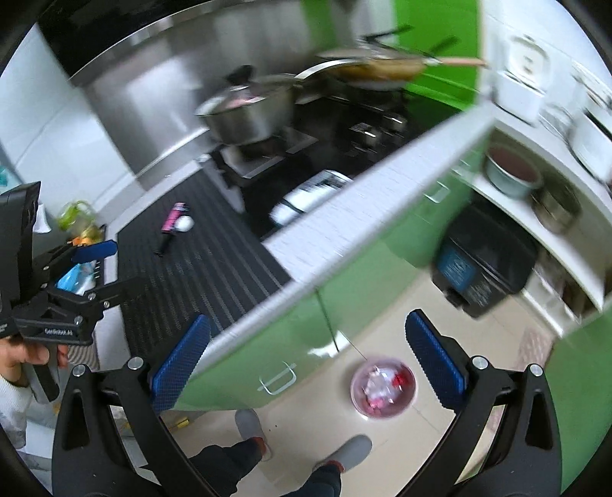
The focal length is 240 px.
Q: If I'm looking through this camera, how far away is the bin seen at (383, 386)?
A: Approx. 73.8 cm.
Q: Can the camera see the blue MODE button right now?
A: No.
